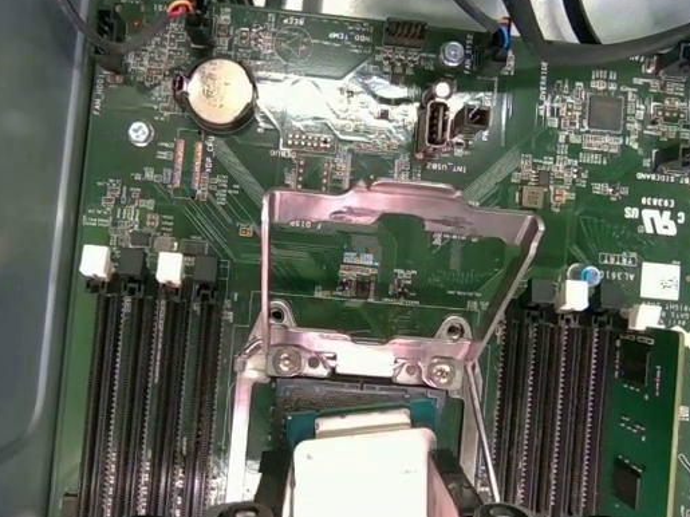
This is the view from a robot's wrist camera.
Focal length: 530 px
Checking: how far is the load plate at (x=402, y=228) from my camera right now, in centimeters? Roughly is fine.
17 cm
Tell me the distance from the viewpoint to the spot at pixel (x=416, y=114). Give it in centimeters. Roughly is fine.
17 cm
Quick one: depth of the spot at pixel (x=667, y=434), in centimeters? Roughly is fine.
14 cm
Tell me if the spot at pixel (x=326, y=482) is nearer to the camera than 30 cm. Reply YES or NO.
YES
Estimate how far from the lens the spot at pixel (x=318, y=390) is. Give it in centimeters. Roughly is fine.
16 cm
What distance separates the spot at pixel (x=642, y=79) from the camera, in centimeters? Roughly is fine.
17 cm
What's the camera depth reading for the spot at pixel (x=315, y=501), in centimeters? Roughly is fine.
14 cm
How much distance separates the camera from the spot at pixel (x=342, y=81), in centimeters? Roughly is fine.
17 cm
